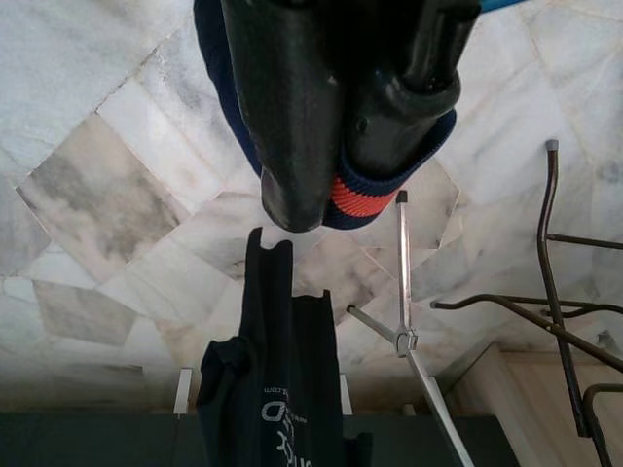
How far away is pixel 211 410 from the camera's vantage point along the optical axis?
49.1cm

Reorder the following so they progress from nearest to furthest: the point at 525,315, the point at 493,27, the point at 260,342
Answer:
1. the point at 260,342
2. the point at 493,27
3. the point at 525,315

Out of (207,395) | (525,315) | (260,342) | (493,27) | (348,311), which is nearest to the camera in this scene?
(207,395)

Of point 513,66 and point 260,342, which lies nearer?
point 260,342

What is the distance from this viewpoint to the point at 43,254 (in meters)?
1.015

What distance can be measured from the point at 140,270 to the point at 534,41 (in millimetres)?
1118

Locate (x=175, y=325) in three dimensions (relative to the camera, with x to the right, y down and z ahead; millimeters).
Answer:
(-441, 275, 1266)

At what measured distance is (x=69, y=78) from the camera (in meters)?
0.750

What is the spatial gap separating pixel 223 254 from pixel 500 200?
768 millimetres

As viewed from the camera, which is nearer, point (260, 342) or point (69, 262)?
point (260, 342)

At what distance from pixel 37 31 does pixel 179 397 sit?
110.5cm

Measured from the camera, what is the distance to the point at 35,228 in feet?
3.153

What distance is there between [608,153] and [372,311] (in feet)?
2.612

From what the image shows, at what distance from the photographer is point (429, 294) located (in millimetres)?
1270

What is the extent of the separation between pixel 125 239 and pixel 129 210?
0.324 ft

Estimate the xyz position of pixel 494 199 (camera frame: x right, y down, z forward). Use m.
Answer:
(0.492, -0.110, 1.041)

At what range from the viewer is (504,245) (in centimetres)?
116.2

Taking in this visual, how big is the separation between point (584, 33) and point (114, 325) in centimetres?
146.5

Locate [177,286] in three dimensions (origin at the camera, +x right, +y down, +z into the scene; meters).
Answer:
(-0.394, 0.134, 1.149)

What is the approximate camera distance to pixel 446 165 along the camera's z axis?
0.955m

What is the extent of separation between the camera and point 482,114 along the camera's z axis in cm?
88.4

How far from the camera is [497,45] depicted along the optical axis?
31.49 inches

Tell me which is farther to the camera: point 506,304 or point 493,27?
point 506,304
